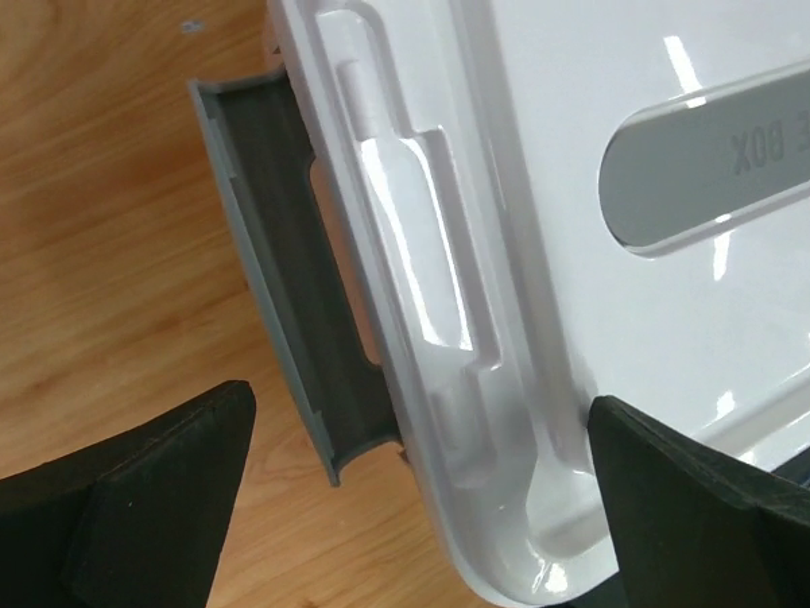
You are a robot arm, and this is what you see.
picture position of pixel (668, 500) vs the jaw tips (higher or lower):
lower
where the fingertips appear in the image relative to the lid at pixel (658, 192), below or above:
below
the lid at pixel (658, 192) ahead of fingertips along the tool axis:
41 mm
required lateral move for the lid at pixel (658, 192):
right
